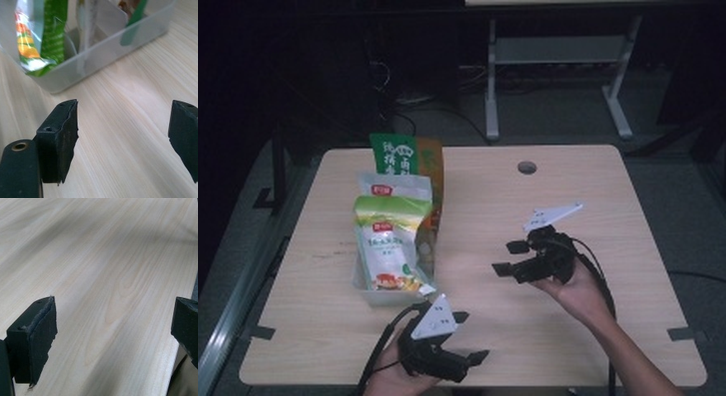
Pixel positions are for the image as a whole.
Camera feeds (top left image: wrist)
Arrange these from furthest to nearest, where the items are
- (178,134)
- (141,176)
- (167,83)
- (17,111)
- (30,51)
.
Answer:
(17,111) > (167,83) > (30,51) > (141,176) > (178,134)

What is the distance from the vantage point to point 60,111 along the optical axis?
0.286 ft

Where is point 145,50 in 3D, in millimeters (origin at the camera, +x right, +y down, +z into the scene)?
(70, -73, 268)

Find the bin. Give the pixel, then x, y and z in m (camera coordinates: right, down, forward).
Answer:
(104, 49), at (0.007, -0.064, 0.234)

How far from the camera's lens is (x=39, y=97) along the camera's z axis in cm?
26.2

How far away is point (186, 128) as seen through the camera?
83 mm

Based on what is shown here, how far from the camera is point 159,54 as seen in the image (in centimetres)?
25.7

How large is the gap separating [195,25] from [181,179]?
0.759 ft

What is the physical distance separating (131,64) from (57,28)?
11.3cm

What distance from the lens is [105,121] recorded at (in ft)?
0.714

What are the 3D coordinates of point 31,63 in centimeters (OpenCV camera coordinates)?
(-7.4, -3.9, 20.0)

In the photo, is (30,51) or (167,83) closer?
(30,51)

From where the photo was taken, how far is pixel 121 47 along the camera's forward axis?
9.86 inches

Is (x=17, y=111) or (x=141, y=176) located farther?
(x=17, y=111)

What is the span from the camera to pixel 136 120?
0.687ft

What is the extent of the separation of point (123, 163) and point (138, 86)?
101 mm

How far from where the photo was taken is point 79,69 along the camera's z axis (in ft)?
0.779

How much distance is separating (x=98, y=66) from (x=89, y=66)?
18 millimetres
